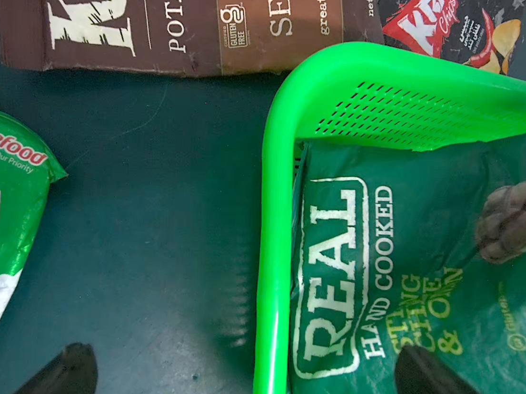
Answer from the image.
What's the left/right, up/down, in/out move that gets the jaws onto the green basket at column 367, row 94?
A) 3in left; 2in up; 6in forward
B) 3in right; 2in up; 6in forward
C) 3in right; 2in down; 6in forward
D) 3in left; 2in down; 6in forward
B
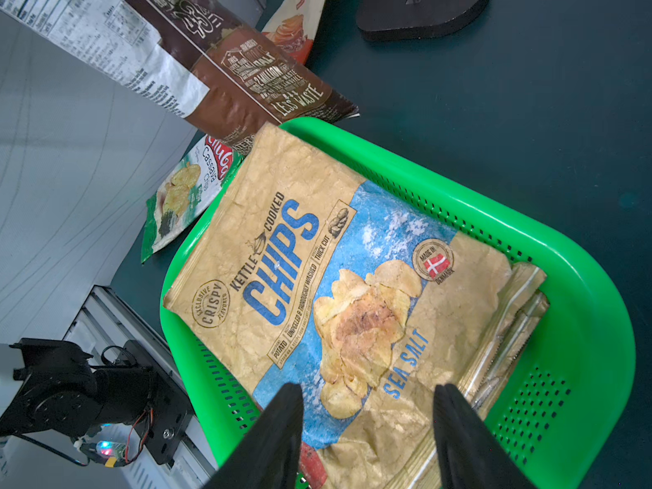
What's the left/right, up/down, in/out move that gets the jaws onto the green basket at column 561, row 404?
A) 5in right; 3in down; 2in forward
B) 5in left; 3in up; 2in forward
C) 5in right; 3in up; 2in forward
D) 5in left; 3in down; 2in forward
A
